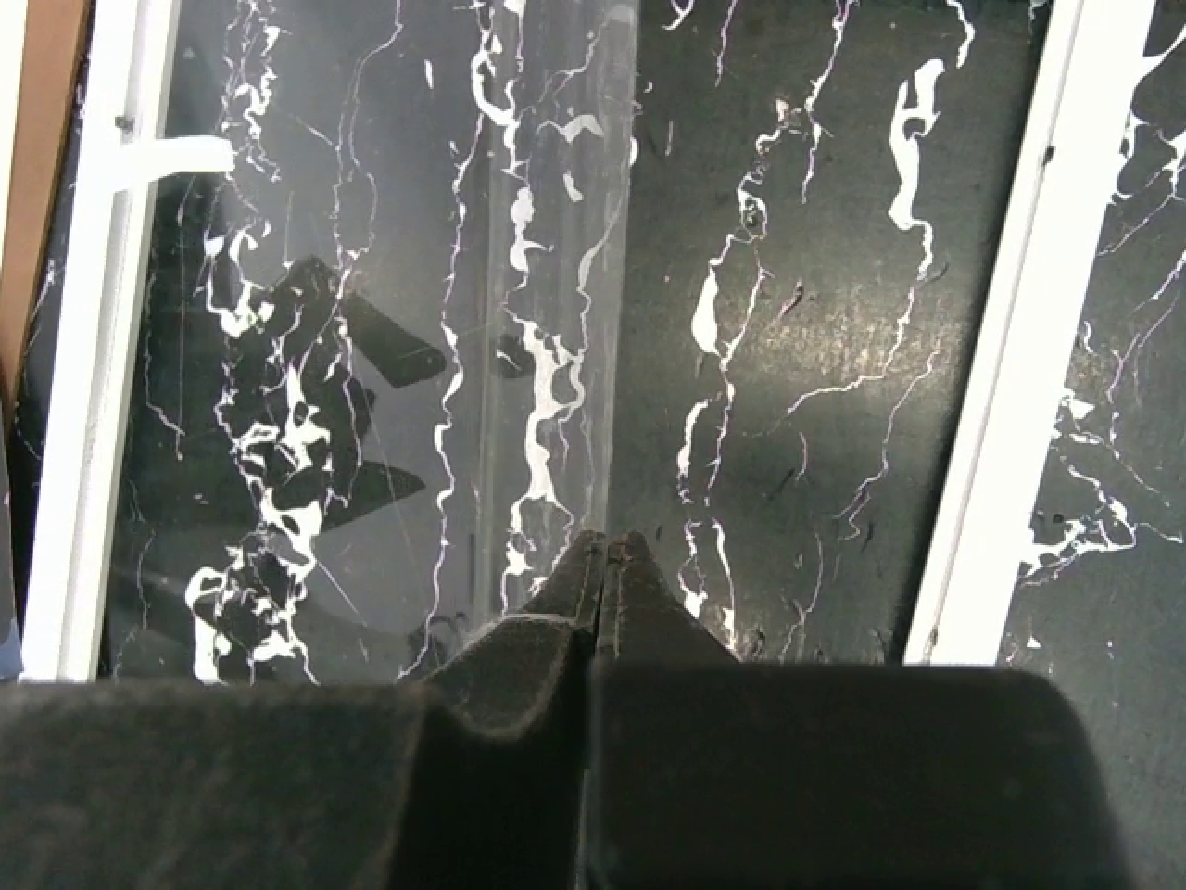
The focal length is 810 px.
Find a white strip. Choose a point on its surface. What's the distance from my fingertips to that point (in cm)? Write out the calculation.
Where the fingertips would meet: at (607, 548), depth ~ 14.9 cm
White strip: at (1010, 369), depth ~ 23.9 cm
Ahead = object depth - fingertip depth = 23.9 - 14.9 = 9.0 cm
Right of the fingertips ~ 11.6 cm
Down from the fingertips ~ -4.3 cm
Distance = sqrt(ahead**2 + right**2 + down**2) = sqrt(9.0**2 + 11.6**2 + (-4.3)**2) = 15.3 cm
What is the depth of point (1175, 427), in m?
0.240
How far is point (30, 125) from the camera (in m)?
0.321
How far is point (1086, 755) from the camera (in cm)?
3.2
